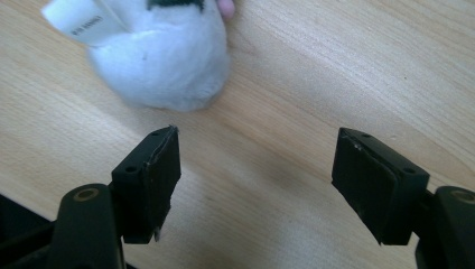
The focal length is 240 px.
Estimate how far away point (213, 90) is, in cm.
10.1
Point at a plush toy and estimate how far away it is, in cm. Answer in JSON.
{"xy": [160, 64], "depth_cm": 8.1}
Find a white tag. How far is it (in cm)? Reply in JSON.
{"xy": [84, 19], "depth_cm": 7.1}
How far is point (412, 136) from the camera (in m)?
0.129
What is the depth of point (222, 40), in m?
0.094
